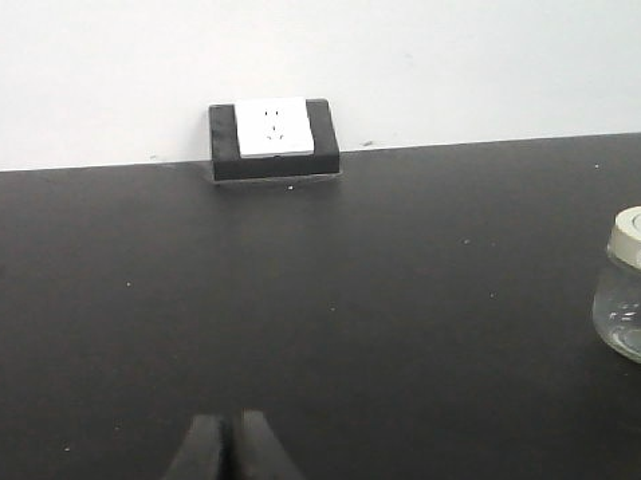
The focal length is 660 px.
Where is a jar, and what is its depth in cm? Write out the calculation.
Location: (633, 291)
Opposite edges: (631, 208), (631, 358)
Size in pixels = 358 - 208 = 150 px
True size ~ 9.0 cm
Distance from the camera = focal length * true size / size in pixels = 660 * 9.0 / 150 = 39.6 cm
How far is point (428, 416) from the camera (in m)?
0.366
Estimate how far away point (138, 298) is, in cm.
50.5
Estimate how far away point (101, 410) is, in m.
0.382
